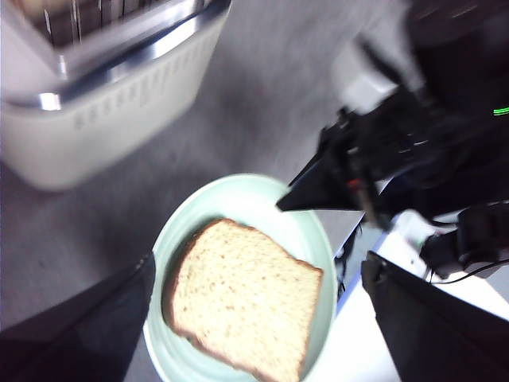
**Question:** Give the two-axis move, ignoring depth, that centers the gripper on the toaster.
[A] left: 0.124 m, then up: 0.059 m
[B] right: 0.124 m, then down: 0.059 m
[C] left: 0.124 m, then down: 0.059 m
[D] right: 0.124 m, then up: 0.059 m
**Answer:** A

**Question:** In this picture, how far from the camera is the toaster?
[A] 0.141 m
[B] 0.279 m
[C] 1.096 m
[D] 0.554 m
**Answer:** B

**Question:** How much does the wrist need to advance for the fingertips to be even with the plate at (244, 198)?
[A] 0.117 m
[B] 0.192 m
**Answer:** B

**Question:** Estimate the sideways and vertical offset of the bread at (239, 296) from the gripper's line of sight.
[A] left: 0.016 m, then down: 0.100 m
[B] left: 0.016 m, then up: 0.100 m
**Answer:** A

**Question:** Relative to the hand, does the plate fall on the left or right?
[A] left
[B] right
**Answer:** A

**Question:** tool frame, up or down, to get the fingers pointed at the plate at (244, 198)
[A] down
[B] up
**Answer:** A

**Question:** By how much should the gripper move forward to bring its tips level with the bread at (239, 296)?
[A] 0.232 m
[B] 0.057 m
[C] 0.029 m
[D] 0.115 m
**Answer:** D

